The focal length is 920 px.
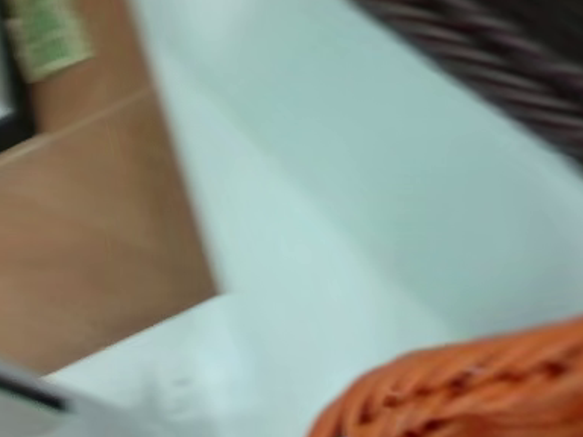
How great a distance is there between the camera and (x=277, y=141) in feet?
1.392

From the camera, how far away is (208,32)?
1.545ft

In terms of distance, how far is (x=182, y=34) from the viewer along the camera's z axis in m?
0.478

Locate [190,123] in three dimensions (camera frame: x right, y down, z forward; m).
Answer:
(-0.049, -0.046, 0.450)

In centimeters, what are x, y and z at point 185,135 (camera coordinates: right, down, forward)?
(-5.1, -4.0, 44.8)

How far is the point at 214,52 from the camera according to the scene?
1.520ft

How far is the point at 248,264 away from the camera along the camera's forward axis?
403 mm

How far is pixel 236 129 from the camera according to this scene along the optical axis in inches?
17.21

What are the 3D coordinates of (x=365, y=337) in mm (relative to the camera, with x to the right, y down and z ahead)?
(29, 48, 365)

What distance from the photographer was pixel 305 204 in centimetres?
40.3

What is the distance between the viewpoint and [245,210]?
1.365 ft

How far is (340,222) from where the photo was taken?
15.44 inches
